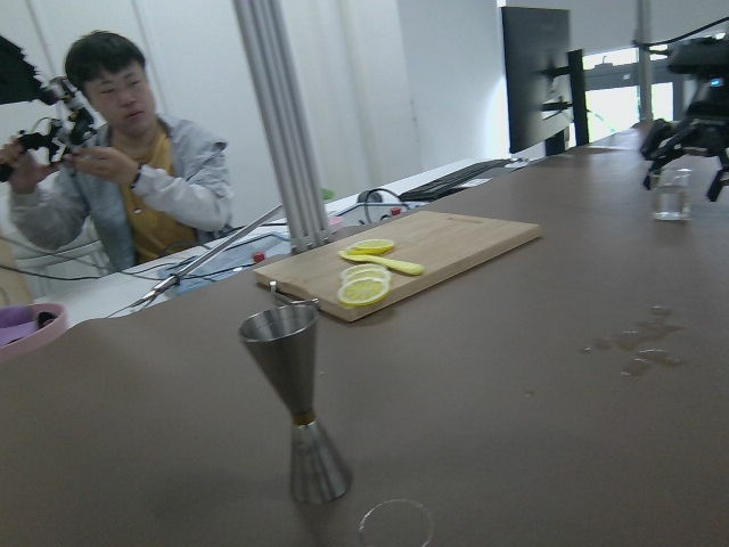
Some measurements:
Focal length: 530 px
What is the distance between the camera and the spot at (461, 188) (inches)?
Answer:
50.0
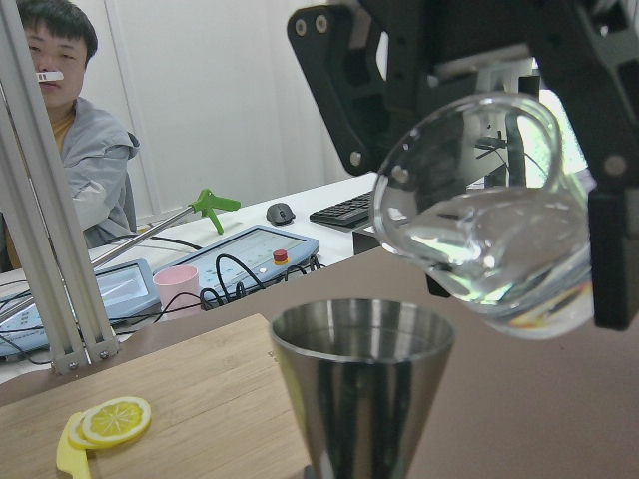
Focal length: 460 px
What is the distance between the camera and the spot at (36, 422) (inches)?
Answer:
16.9
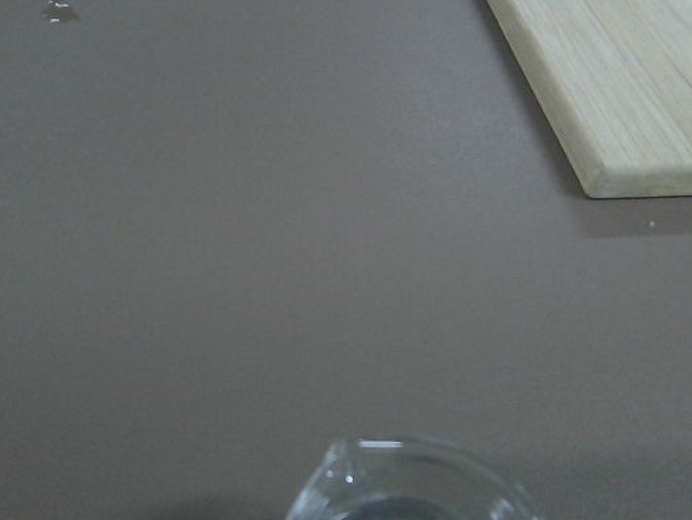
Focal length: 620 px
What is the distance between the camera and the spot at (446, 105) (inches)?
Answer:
11.3
